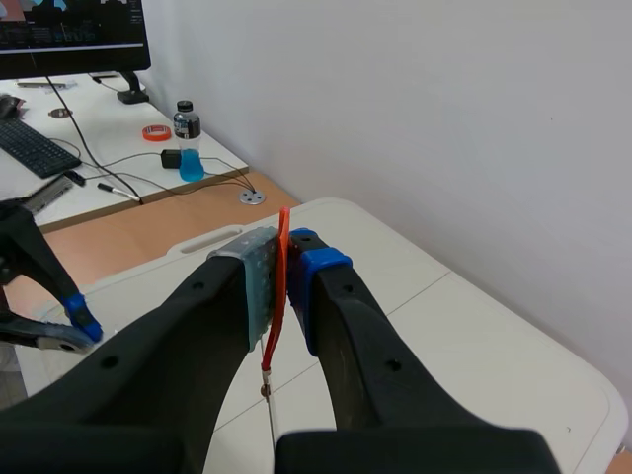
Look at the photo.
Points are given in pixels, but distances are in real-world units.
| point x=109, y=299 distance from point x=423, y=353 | 40.5cm. |
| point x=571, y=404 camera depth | 45.1cm. |
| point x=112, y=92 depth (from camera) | 155.8cm. |
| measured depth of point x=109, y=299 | 49.0cm. |
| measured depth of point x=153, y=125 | 134.7cm. |
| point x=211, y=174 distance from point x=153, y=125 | 39.2cm. |
